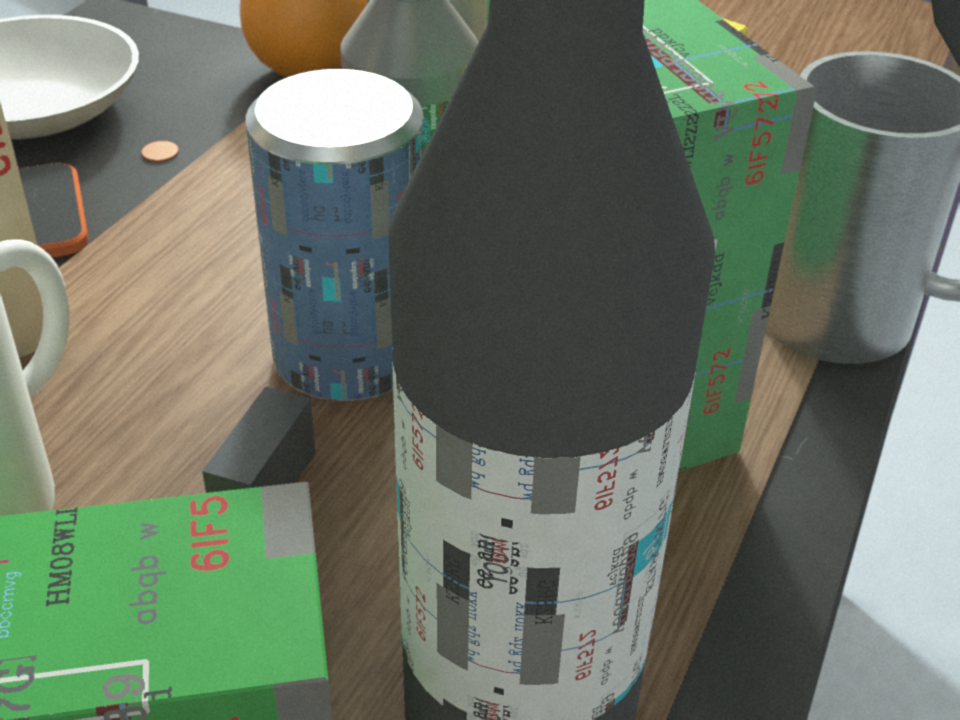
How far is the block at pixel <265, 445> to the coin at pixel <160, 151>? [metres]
0.273
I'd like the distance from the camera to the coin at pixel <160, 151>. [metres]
0.672
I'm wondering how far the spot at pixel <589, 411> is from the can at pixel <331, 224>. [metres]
0.208
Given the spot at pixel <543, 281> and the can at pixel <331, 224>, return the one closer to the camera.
spot at pixel <543, 281>
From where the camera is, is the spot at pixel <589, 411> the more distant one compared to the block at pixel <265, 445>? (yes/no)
no
